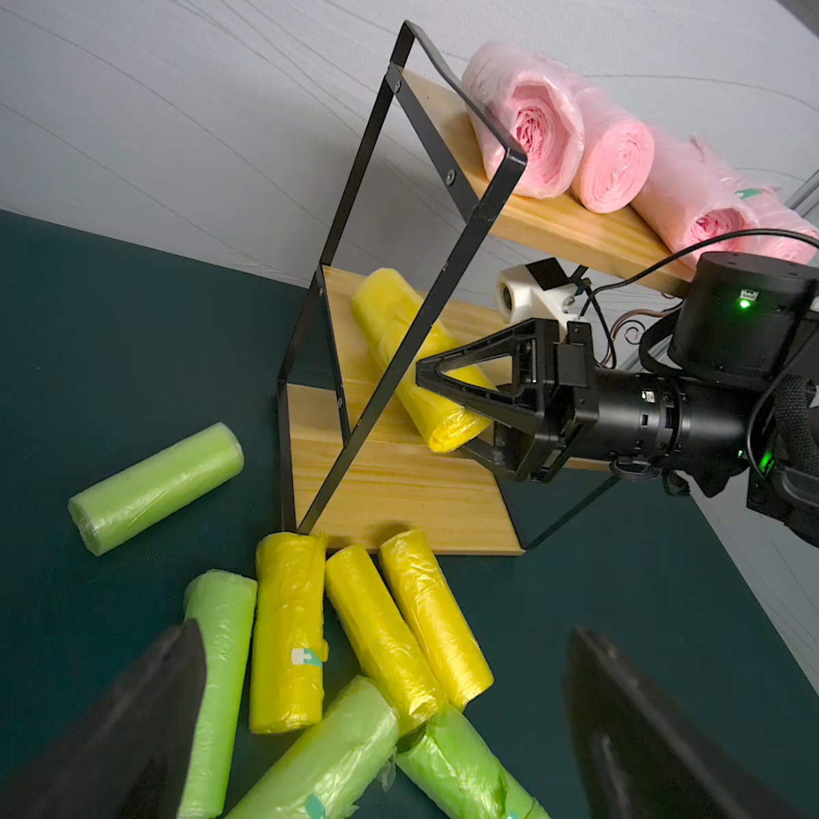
Q1. If a robot asked for the item further left, in the camera's view, chose wrongly, which did it take, the light green roll @ 123,504 or the outermost yellow roll @ 409,564?
A1. The outermost yellow roll

Q2. If you cut out the outermost yellow roll @ 409,564 and the light green roll @ 123,504 and pasted them in a row reversing their left-to-right order, which would be leftmost, the light green roll @ 123,504 or the outermost yellow roll @ 409,564?
A2. The outermost yellow roll

